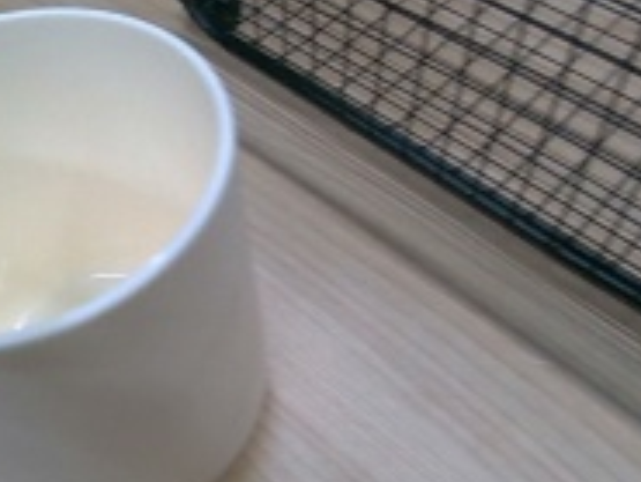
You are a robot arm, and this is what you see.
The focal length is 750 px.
Prompt: Report the depth value at the surface at 129,223. (Unit: metres)
Response: 0.195 metres

Prompt: Given the surface at 233,234 and the surface at 341,140, return the one closer to the camera.
Response: the surface at 233,234

Prompt: Between the surface at 341,140 and the surface at 258,480, what's the distance in metres?
Response: 0.117 metres

Prompt: What's the depth of the surface at 57,459 in this frame in metres?
Response: 0.136 metres

Prompt: How far from the camera would you say the surface at 178,473 is in metres?
Response: 0.159 metres

Prompt: For this image, determine the depth of the surface at 185,449. (Unit: metres)
Response: 0.155 metres

